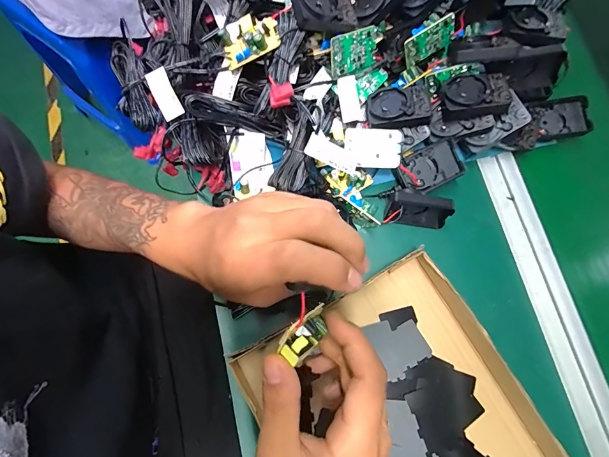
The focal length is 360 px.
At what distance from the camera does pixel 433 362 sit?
326 mm

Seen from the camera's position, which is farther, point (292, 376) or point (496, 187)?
point (496, 187)

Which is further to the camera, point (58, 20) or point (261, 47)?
point (58, 20)

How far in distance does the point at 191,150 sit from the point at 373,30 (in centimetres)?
20.7

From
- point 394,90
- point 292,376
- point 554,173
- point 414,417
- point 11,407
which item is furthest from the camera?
point 554,173

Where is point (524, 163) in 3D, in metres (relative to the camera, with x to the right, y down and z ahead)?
(0.343, -0.101, 0.555)

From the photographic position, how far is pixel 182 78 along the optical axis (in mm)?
330

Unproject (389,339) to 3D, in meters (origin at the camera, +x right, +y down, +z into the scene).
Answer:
(0.079, 0.103, 0.330)

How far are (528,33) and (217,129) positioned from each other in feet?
1.083

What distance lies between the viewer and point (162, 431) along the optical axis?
0.447 metres

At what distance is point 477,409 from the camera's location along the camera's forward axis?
319 millimetres

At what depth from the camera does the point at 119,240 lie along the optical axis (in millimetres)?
312

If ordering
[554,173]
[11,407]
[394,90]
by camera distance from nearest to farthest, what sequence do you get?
[11,407] < [394,90] < [554,173]

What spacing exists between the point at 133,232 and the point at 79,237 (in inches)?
3.18

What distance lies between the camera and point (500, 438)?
1.024ft

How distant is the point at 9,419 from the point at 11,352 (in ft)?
0.146

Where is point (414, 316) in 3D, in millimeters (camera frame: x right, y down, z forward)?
(104, 83, 337)

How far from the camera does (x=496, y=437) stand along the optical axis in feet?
1.023

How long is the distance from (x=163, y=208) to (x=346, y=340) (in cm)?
18.4

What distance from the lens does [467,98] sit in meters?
0.329

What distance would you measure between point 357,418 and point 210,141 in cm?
27.9

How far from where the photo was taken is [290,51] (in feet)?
1.032

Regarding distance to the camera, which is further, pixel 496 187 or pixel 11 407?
pixel 496 187
